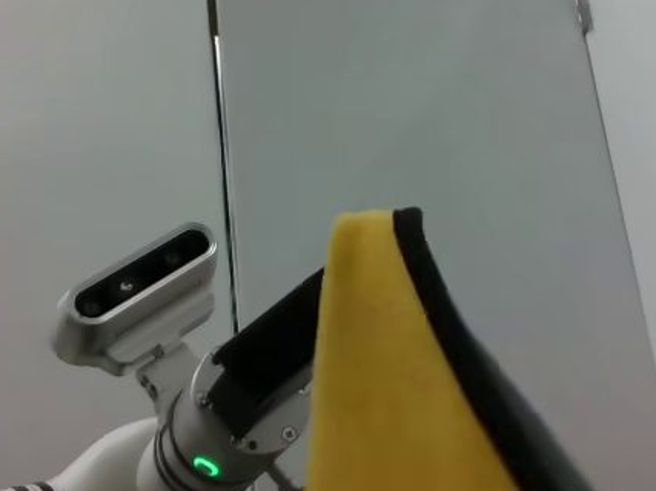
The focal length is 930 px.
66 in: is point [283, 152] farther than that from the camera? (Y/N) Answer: N
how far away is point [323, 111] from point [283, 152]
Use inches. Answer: 2.4
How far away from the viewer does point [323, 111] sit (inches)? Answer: 35.6
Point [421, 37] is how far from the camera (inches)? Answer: 37.5
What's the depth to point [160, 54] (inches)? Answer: 35.0
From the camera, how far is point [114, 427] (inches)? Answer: 30.5
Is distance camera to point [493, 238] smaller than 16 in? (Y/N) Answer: N
